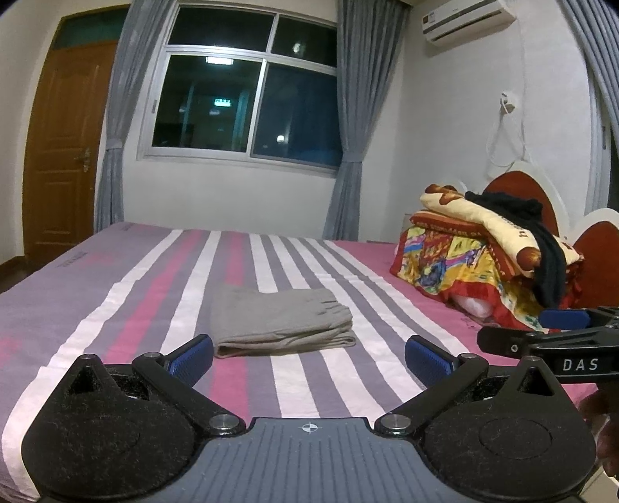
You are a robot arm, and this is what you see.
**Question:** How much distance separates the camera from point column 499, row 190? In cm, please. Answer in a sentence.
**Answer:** The depth of point column 499, row 190 is 111.7 cm.

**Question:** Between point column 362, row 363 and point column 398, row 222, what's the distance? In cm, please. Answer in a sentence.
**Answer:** Measured in 3D, the distance from point column 362, row 363 to point column 398, row 222 is 185.2 cm.

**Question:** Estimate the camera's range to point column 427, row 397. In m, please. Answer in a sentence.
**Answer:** The distance from the camera to point column 427, row 397 is 0.067 m.

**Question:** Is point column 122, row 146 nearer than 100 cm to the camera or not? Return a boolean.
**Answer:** False

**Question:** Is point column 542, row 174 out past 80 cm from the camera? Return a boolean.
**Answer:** True

